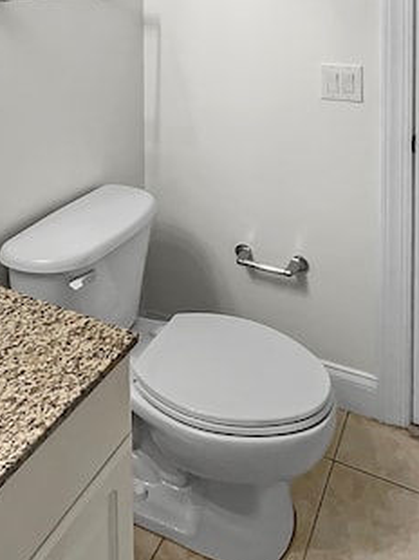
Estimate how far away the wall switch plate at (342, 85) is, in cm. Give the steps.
Opposite edges: (320, 83), (363, 83)
Actual span ≈ 11.9 cm
Apparent span = 363 − 320 = 43 px
Focal length ≈ 690 px
Depth = focal length × actual span / apparent span = 690 × 11.9 / 43 = 191.0 cm
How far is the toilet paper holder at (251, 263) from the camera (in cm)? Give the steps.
Opposite edges: (234, 254), (309, 270)
Actual span ≈ 23.6 cm
Apparent span = √((309 − 234)² + (270 − 254)²) = 77 px
Depth = focal length × actual span / apparent span = 690 × 23.6 / 77 = 211.5 cm
